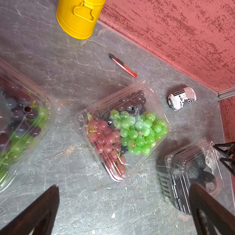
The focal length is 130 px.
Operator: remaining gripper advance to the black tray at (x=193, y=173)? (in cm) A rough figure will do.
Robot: Around 19 centimetres
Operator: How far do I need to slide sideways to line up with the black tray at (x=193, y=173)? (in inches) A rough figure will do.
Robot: Right: 7 inches
